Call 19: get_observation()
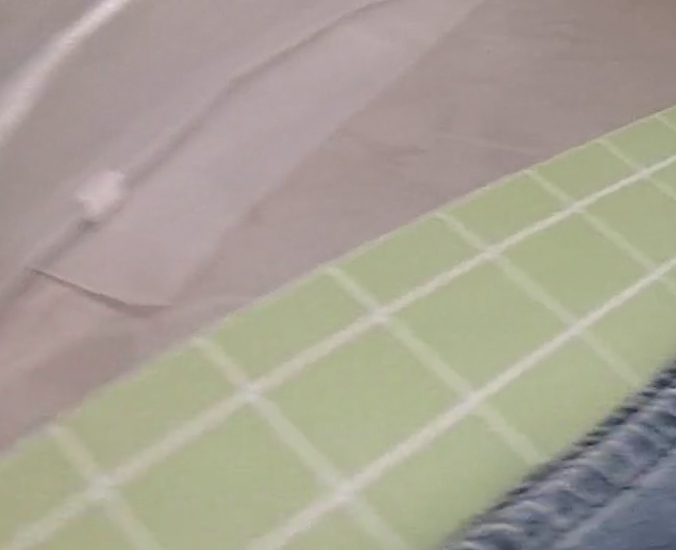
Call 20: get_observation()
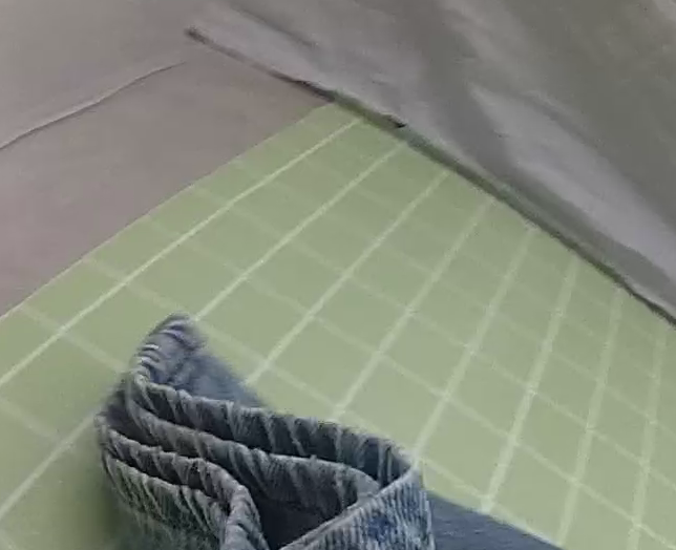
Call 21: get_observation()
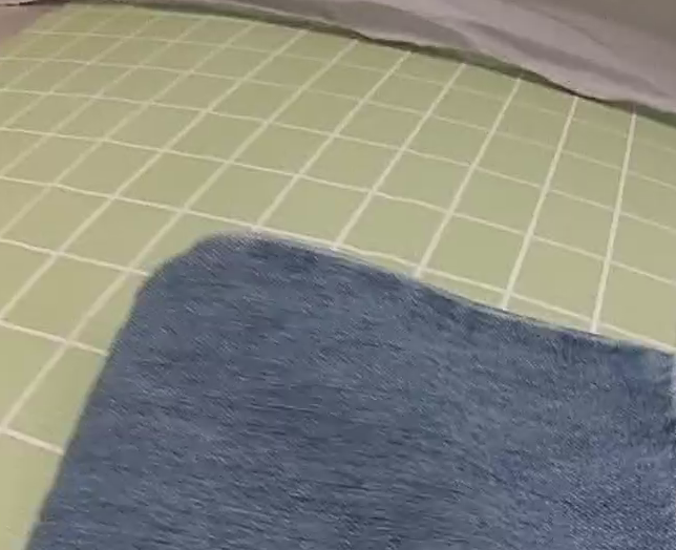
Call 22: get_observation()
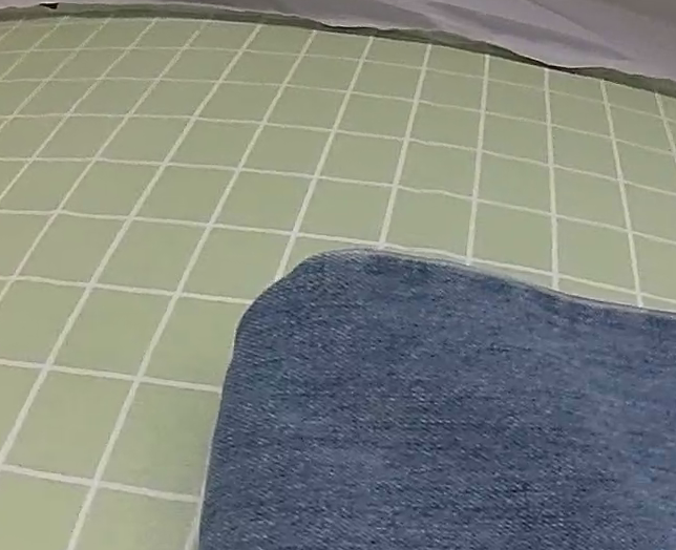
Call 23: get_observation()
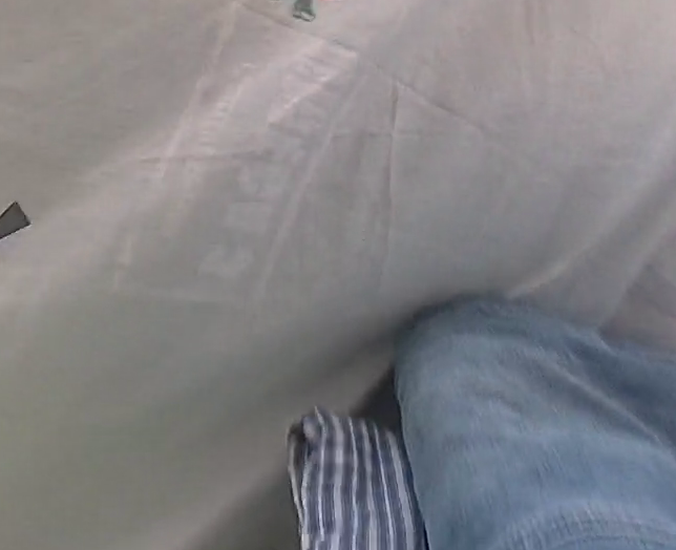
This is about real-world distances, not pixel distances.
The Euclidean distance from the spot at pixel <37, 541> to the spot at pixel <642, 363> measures thirty-six centimetres.
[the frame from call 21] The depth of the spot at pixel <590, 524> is twenty-one centimetres.
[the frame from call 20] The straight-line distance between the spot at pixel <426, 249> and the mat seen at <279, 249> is ten centimetres.
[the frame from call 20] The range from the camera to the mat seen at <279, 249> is forty centimetres.
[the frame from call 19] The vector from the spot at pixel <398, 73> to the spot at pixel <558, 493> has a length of nineteen centimetres.
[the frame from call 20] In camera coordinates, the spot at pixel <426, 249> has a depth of forty-six centimetres.
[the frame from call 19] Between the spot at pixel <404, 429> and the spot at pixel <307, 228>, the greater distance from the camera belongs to the spot at pixel <307, 228>.
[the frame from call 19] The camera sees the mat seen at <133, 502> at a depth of seventeen centimetres.
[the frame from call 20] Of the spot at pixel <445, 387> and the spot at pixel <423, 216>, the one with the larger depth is the spot at pixel <423, 216>.
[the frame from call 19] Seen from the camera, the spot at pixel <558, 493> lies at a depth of eighteen centimetres.
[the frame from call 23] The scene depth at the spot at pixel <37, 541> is forty-three centimetres.
